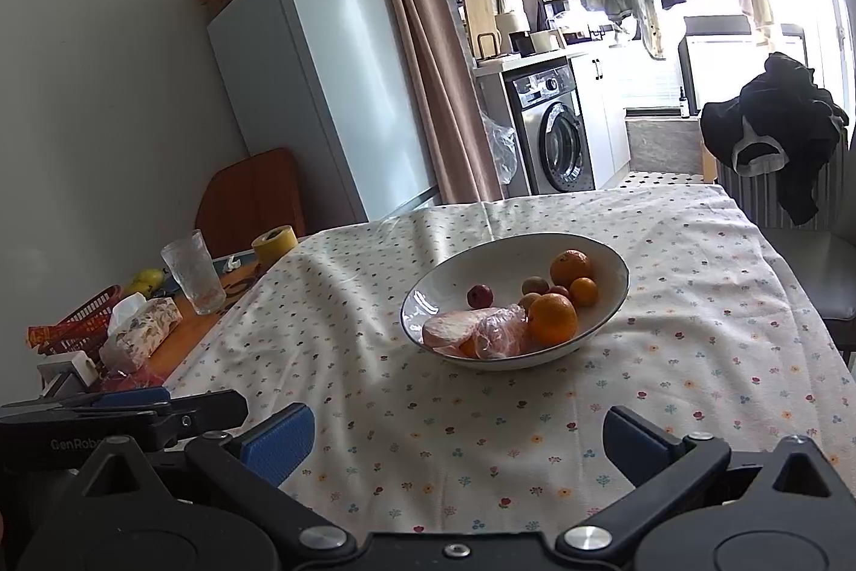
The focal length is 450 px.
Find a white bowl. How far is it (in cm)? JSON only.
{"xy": [502, 264], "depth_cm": 47.5}
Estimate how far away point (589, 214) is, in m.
0.578
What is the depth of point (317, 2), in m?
1.009
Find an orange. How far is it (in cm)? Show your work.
Location: (552, 319)
Opposite edges: (528, 325), (575, 313)
Size in pixels = sqrt((575 - 528)^2 + (325 - 313)^2) = 49 px
True size ≈ 3.8 cm
Distance = focal length * true size / size in pixels = 450 * 3.8 / 49 = 34.9 cm
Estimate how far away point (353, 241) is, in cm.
73.7
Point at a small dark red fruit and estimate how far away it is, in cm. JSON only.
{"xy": [478, 297], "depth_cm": 43.3}
